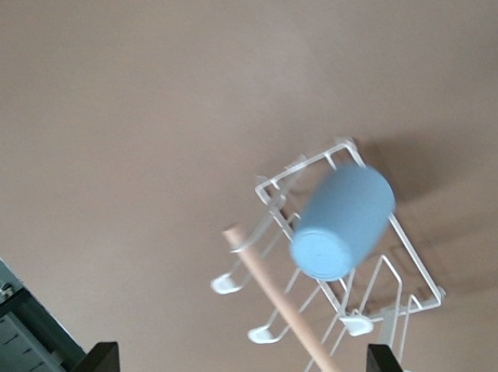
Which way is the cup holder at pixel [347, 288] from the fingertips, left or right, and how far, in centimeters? 11.0 cm right
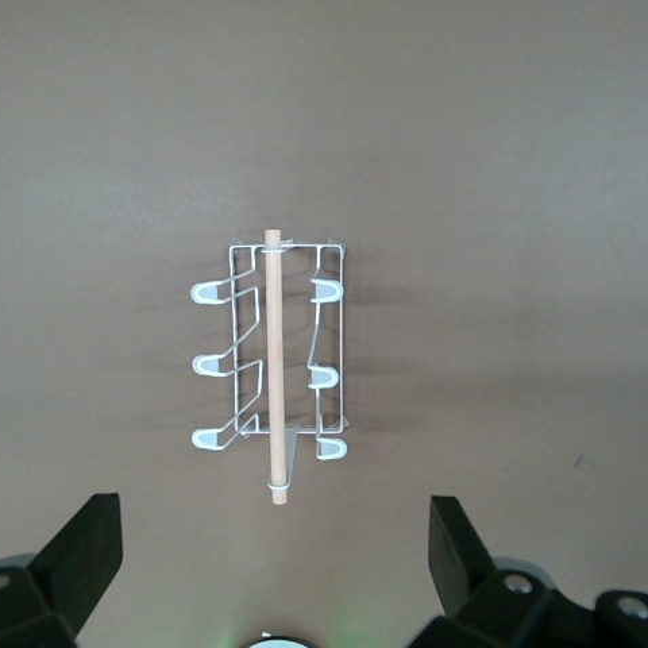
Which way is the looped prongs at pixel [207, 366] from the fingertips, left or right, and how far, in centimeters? 8.3 cm left
